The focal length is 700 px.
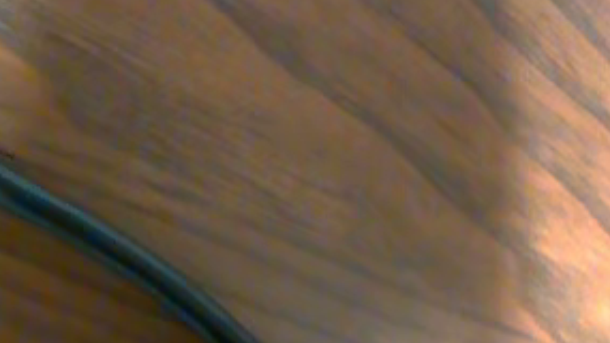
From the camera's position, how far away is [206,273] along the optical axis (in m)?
0.093

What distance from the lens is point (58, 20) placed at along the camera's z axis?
3.22 inches

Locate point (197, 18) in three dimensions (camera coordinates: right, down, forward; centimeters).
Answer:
(-1.4, -2.0, 9.0)

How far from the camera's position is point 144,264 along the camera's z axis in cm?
8.8

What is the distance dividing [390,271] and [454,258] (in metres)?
0.012

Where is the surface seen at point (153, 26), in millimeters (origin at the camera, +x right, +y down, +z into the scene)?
(-19, -18, 87)

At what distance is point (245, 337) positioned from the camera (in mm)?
95

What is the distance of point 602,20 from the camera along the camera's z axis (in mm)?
122

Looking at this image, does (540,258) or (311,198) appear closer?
(311,198)

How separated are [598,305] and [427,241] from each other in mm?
41

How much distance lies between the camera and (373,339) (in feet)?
0.349

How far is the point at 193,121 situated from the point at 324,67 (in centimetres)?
2.1

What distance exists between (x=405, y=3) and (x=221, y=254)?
0.149 ft

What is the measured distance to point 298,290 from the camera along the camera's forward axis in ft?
0.327

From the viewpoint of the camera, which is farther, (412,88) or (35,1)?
(412,88)

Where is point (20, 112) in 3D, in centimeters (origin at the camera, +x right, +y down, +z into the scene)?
(-3.4, -0.7, 8.1)

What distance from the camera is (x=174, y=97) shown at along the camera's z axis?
89 millimetres

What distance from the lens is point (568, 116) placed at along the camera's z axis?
0.395 feet

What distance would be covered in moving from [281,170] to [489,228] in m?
0.039

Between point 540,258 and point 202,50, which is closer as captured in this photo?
point 202,50
